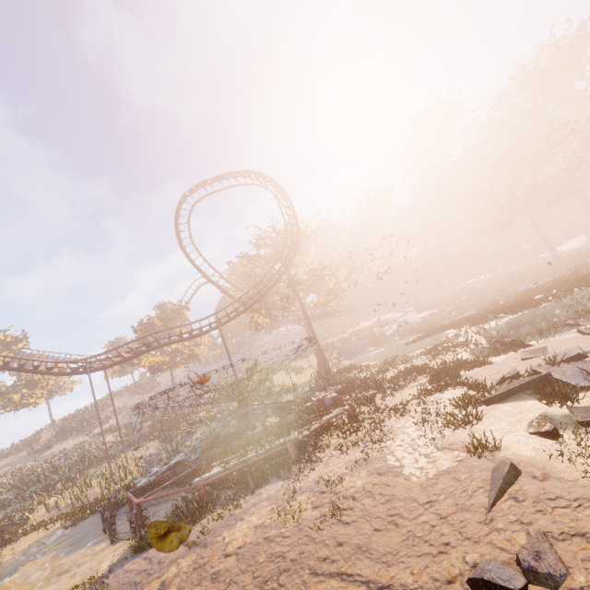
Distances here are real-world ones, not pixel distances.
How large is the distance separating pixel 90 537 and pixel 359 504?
40.4 ft

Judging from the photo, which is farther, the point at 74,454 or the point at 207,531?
the point at 74,454

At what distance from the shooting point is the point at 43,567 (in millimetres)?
10531

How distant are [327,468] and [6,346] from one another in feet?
188

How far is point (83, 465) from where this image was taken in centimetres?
3120

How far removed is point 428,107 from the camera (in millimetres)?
58781

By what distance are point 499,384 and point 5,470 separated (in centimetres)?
6077

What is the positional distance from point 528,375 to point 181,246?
31.4m

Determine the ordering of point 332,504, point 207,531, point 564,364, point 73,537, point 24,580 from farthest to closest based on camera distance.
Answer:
point 73,537, point 24,580, point 564,364, point 207,531, point 332,504

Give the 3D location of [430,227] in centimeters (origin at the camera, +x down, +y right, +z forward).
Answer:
(-1602, 3215, 6975)

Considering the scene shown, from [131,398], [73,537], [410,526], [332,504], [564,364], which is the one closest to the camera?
[410,526]

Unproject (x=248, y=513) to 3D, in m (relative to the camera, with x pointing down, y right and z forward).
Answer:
(5.64, -1.20, 7.61)

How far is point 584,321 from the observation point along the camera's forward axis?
13969mm

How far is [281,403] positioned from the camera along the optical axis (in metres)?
15.9

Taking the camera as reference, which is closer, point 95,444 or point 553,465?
point 553,465

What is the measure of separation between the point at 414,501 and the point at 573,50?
2986 inches

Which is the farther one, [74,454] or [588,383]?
[74,454]

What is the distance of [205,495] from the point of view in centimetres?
887

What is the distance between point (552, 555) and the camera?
3578mm

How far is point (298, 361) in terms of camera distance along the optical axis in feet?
154

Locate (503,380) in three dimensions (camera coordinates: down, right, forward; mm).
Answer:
(3026, 7410, 10469)

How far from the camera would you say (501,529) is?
4426 mm

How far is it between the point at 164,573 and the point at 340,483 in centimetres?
430
